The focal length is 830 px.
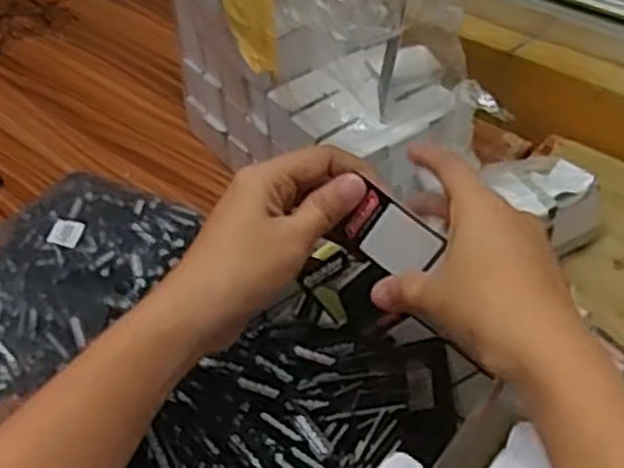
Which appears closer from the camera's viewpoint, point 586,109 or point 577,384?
point 577,384

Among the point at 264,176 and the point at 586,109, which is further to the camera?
the point at 586,109

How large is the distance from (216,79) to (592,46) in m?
0.358

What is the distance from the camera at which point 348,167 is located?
1.281 feet

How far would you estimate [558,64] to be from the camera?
794 millimetres

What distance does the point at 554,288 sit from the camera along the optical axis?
31.8 cm

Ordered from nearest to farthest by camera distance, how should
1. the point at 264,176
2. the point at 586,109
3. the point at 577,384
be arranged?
the point at 577,384, the point at 264,176, the point at 586,109

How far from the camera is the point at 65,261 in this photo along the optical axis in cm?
62.7

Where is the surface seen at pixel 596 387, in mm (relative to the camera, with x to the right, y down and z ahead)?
(96, 51, 285)

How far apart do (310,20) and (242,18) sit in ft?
0.169

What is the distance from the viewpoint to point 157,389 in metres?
0.352

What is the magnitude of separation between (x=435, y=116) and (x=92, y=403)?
0.357 metres

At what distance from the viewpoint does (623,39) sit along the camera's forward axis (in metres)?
0.761

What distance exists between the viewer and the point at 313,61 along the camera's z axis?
65.9 centimetres

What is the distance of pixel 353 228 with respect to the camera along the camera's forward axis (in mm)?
408

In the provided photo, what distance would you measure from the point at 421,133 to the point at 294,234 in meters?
0.261

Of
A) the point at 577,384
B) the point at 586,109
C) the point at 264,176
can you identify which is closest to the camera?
the point at 577,384

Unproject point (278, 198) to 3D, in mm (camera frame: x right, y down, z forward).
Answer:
(-15, -17, 381)

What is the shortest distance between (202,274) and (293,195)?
59 millimetres

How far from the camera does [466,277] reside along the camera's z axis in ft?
1.100

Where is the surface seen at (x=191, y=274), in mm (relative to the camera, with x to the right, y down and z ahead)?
(-51, 16, 360)

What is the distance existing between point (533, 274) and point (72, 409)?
0.185 metres
